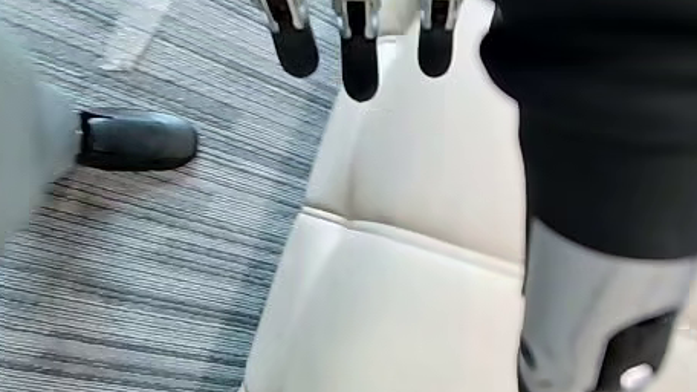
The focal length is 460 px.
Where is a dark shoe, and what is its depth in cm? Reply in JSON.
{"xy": [118, 138], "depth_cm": 51.8}
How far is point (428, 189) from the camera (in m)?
0.328
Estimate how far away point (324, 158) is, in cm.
50.5
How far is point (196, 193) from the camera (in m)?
0.570
